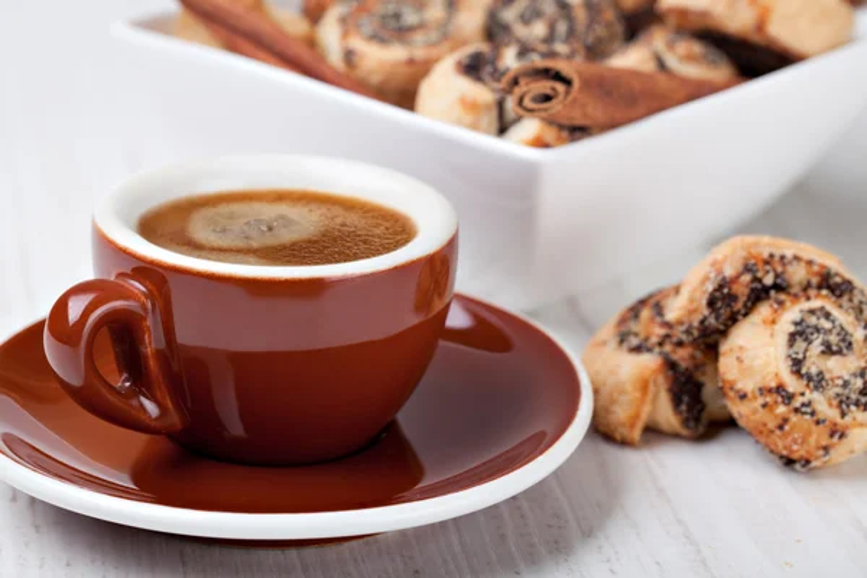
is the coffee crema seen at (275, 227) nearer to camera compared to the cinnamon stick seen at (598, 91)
yep

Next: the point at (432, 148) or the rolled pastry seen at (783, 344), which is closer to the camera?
the rolled pastry seen at (783, 344)

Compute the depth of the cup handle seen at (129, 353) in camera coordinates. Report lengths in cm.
34.0 centimeters

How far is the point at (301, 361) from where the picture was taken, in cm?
33.5 centimeters

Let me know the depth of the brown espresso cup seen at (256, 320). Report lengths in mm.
330 millimeters

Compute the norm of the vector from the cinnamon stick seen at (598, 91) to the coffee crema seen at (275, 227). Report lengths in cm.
10.5 centimeters

